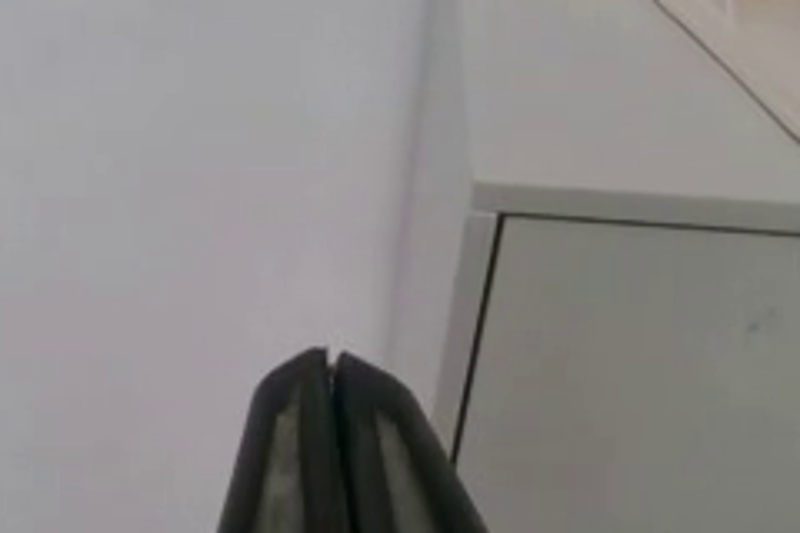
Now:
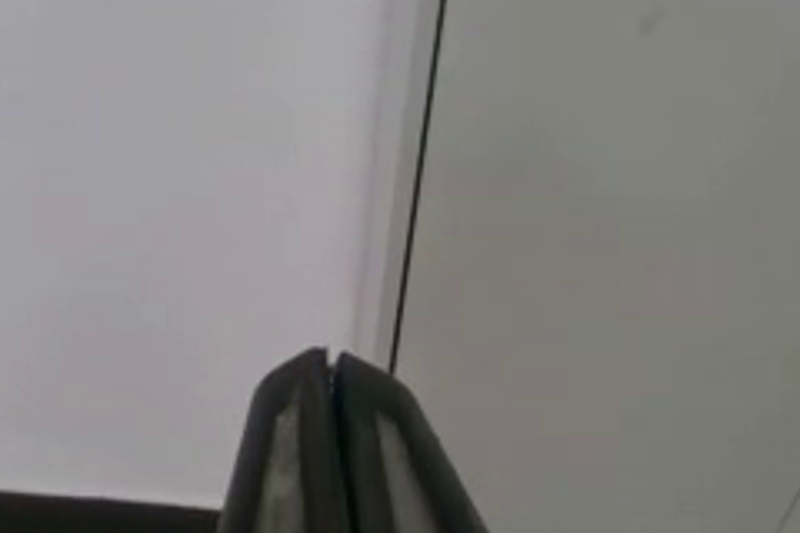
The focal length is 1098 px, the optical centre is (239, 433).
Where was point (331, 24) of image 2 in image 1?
[343, 185]
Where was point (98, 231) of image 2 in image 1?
[78, 392]
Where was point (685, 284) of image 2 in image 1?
out of view
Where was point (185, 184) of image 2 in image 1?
[175, 347]
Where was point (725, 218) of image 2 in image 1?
out of view
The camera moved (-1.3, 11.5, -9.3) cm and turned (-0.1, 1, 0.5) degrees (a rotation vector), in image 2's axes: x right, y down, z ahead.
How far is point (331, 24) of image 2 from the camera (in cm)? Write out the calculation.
In image 1: (343, 185)
Lens distortion: small
Without the rotation = (343, 185) rotated by (0.1, -1, -0.5) degrees = (322, 183)
Shift in y = 183 - 24 = 159 px
Pixels from centre = 183 - 433 = -250 px
Depth = (focal length * move down - pixels from centre * move ahead) / shift = (1098 * 11.5 - (-250) * (-9.3)) / 159 = (12627 - 2325) / 159 = 10302 / 159 = 64.8 cm
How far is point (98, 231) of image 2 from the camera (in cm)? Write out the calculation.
In image 1: (78, 392)
Lens distortion: small
Without the rotation = (78, 392) rotated by (0.1, -1, -0.5) degrees = (58, 391)
Shift in y = 391 - 231 = 160 px
Pixels from centre = 391 - 433 = -42 px
Depth = (focal length * move down - pixels from centre * move ahead) / shift = (1098 * 11.5 - (-42) * (-9.3)) / 160 = (12627 - 390.6) / 160 = 12236.4 / 160 = 76.5 cm
